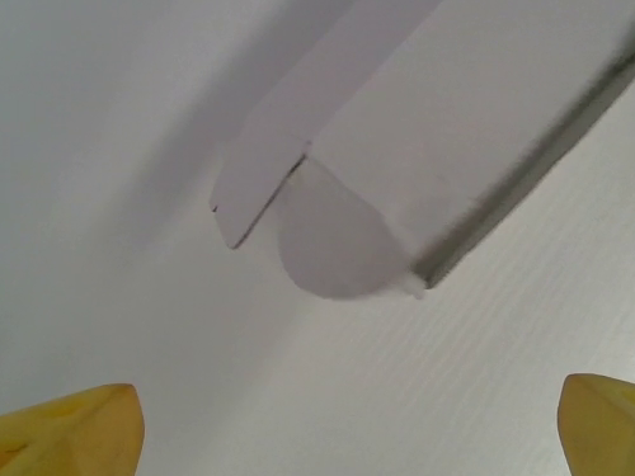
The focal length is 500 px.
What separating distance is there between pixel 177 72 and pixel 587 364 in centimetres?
24.0

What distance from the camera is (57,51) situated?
258mm

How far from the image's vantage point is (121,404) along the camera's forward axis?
0.295 feet

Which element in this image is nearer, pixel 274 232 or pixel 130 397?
pixel 130 397

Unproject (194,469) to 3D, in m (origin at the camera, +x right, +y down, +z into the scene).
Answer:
(-0.056, 0.106, 0.232)

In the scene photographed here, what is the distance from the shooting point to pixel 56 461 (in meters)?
0.071

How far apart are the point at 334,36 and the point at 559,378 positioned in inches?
7.65

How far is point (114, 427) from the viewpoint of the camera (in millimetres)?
87

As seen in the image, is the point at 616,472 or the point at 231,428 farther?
the point at 231,428

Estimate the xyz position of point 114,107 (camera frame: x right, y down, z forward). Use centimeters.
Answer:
(-10.3, -6.6, 25.2)

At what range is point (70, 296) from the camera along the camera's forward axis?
9.63 inches

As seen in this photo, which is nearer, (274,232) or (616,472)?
(616,472)

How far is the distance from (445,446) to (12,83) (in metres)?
0.279

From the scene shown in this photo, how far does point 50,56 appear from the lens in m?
0.258

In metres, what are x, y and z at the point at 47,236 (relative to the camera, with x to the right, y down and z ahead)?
(-0.133, -0.001, 0.248)

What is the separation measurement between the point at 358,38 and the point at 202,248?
0.129m

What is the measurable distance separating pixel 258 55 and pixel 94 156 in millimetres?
97

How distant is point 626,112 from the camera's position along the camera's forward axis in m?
0.230

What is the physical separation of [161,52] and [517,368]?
0.231 m

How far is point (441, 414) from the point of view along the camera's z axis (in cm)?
22.5

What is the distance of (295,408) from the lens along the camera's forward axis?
9.07 inches
